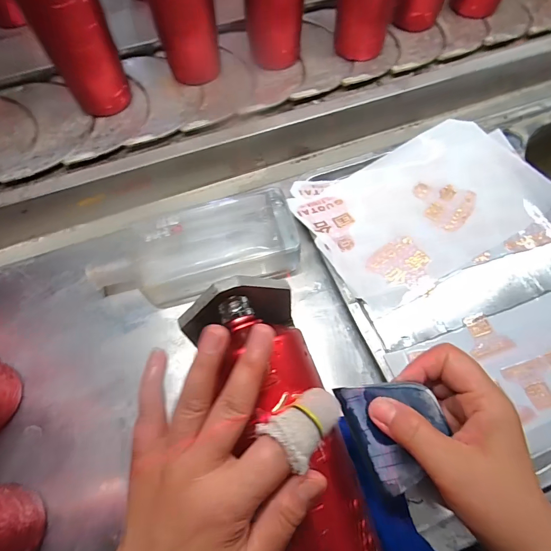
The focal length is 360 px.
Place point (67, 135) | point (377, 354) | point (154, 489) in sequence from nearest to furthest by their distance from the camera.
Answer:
point (154, 489), point (377, 354), point (67, 135)

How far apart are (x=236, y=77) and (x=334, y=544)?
556mm

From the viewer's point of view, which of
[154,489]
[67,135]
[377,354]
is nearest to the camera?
[154,489]

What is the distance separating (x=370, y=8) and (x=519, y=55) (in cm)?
21.9

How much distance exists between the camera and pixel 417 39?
55.8 cm

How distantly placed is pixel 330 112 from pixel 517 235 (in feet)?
0.910

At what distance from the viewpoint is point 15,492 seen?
0.960 feet

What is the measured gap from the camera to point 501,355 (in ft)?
1.190

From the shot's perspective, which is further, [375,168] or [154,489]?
[375,168]

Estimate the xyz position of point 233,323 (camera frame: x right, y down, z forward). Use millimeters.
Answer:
(-31, 36, 268)

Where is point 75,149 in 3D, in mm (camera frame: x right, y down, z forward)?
(-259, -163, 466)

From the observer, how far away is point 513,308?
1.269 ft

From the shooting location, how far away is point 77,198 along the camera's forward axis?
1.490ft

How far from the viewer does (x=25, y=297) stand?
41.2cm

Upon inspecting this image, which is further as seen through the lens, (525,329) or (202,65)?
(202,65)

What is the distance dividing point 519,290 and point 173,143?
44.8 cm

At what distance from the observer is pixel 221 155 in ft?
1.567

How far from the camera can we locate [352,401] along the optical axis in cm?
24.5

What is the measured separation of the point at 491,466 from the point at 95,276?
371 millimetres

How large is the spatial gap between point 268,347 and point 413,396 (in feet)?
0.334

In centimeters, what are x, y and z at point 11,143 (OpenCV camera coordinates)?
(-35.1, -17.6, 47.9)

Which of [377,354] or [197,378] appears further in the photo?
[377,354]

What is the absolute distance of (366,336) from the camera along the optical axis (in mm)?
361
